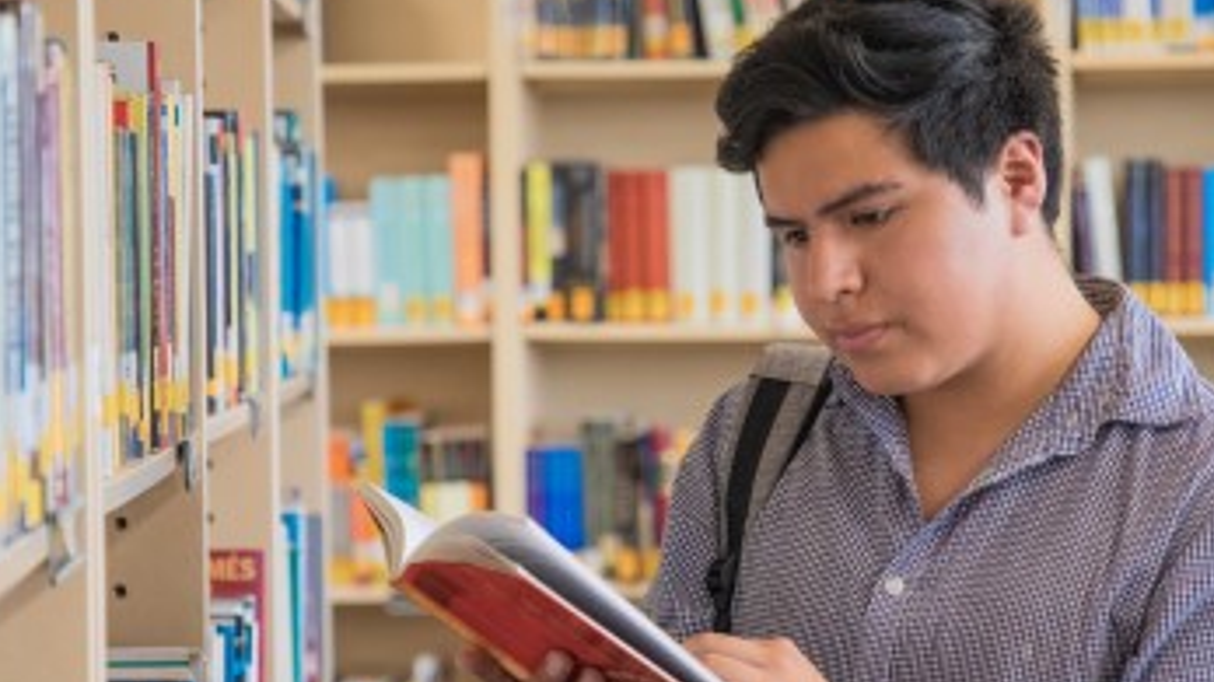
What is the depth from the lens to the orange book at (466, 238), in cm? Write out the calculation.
Edges: (465, 152), (469, 324)
Physical size across the line of sight ≈ 30.6 cm
Apparent size = sqrt((469 - 465)^2 + (324 - 152)^2) = 172 px
Focal length ≈ 2640 px
Depth = focal length * physical size / apparent size = 2640 * 30.6 / 172 = 469.7 cm
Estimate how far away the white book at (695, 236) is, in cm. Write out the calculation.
Edges: (694, 166), (694, 325)
Physical size across the line of sight ≈ 28.2 cm
Apparent size = 325 - 166 = 159 px
Depth = focal length * physical size / apparent size = 2640 * 28.2 / 159 = 468.2 cm
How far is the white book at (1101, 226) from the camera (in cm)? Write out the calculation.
Edges: (1096, 155), (1105, 278)
Physical size across the line of sight ≈ 21.3 cm
Apparent size = sqrt((1105 - 1096)^2 + (278 - 155)^2) = 123 px
Depth = focal length * physical size / apparent size = 2640 * 21.3 / 123 = 457.2 cm
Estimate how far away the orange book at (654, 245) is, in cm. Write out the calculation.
Edges: (653, 169), (657, 321)
Physical size across the line of sight ≈ 26.8 cm
Apparent size = sqrt((657 - 653)^2 + (321 - 169)^2) = 152 px
Depth = focal length * physical size / apparent size = 2640 * 26.8 / 152 = 465.5 cm
